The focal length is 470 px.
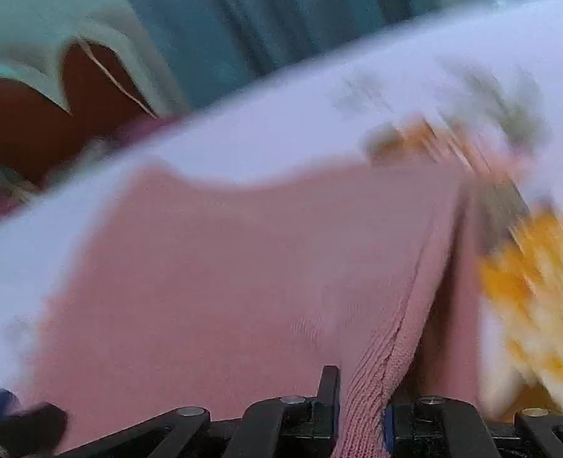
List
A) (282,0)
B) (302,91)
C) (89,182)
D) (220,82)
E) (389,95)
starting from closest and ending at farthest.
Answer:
1. (389,95)
2. (302,91)
3. (89,182)
4. (282,0)
5. (220,82)

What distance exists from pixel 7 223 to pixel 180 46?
812mm

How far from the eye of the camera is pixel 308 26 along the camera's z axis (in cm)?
121.8

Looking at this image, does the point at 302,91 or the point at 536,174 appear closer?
the point at 536,174

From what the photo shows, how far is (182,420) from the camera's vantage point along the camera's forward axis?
87mm

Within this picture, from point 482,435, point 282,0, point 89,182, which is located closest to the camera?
point 482,435

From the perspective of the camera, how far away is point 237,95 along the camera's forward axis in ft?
4.58

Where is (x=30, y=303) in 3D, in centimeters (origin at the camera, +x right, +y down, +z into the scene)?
(-26.9, 7.1, 44.4)

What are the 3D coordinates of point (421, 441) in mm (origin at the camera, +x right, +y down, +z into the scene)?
(28, 44, 86)

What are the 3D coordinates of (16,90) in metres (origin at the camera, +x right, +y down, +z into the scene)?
(-1.058, -0.549, 1.581)

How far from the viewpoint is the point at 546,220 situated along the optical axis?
0.21 meters

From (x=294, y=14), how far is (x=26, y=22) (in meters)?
1.02

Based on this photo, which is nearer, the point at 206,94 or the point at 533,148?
the point at 533,148

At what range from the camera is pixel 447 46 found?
383mm

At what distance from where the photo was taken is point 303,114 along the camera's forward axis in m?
0.41

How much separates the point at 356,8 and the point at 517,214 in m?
1.10

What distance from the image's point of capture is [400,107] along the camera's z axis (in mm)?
347

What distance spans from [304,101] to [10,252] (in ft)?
1.57

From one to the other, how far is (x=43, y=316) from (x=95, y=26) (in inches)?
50.71

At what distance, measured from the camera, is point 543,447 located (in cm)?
6.5

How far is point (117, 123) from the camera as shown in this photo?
159.7 centimetres

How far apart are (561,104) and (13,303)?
556 mm
